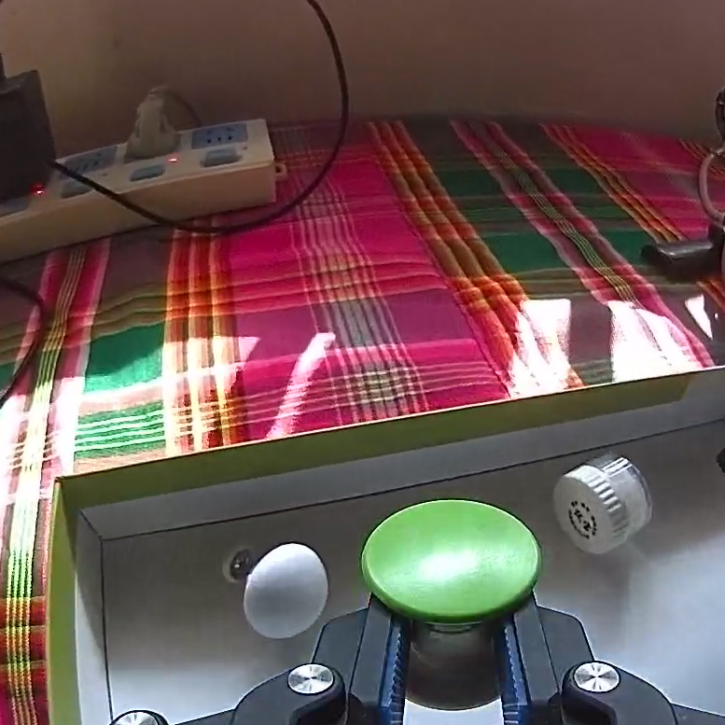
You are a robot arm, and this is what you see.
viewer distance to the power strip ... 26 centimeters
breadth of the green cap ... 3 centimeters
